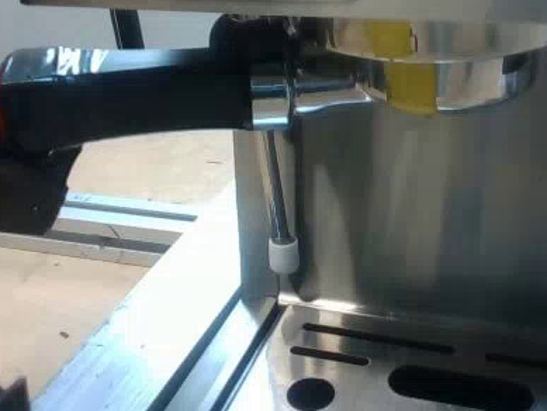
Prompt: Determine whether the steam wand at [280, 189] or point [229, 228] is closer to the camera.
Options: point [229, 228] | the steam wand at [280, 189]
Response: the steam wand at [280, 189]

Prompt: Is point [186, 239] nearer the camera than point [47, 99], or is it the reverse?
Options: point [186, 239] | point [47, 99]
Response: point [47, 99]

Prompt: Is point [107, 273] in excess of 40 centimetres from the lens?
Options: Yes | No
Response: Yes

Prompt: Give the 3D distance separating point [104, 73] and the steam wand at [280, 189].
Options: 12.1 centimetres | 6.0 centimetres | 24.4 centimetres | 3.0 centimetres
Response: 12.1 centimetres

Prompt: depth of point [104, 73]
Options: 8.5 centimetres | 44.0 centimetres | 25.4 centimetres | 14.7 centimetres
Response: 25.4 centimetres

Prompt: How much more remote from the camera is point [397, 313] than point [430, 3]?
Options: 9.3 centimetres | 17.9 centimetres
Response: 17.9 centimetres

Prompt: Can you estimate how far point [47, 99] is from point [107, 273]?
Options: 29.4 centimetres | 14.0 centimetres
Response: 29.4 centimetres

